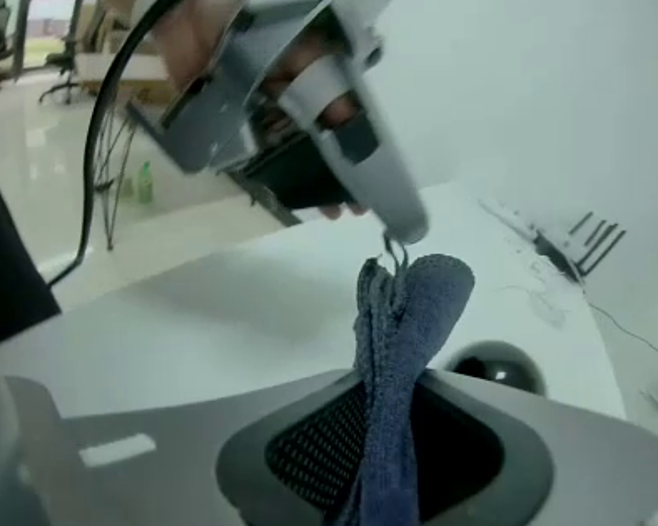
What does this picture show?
A blue-grey cloth hangs between the grey parts of a gripper over a white table, with a hand holding a grey device above it and a room with a shiny floor behind.

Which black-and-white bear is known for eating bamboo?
The giant panda

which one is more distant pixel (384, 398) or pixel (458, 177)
pixel (458, 177)

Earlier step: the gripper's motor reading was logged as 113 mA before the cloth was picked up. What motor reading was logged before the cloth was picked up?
113 mA

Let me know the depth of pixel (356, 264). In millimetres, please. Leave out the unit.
314

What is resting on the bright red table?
The table is white, not red, and a dark rounded object is on it.

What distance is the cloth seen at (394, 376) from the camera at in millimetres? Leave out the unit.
94

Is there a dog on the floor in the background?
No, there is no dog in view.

